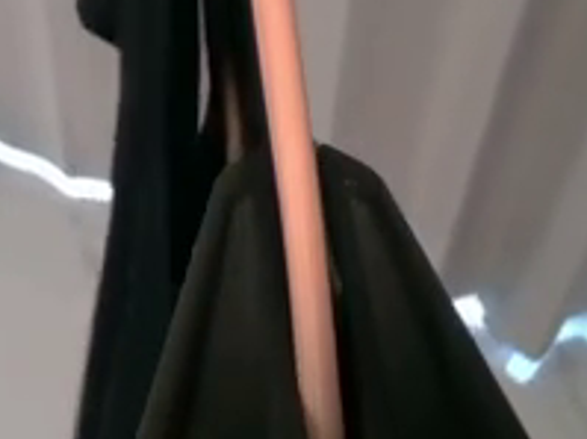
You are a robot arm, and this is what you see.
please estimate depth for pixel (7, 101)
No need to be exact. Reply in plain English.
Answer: The depth of pixel (7, 101) is 1.5m.
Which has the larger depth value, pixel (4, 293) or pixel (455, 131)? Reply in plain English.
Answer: Ranking pixel (4, 293) and pixel (455, 131) by depth, the farther comes out as pixel (4, 293).
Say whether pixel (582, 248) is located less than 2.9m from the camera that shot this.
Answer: yes
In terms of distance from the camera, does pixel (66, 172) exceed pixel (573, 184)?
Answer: yes
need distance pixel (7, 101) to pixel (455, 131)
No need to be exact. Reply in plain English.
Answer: As the crow flies, pixel (7, 101) to pixel (455, 131) is 0.7m.
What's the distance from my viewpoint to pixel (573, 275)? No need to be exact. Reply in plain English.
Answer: Pixel (573, 275) has a depth from the camera of 1.2m.
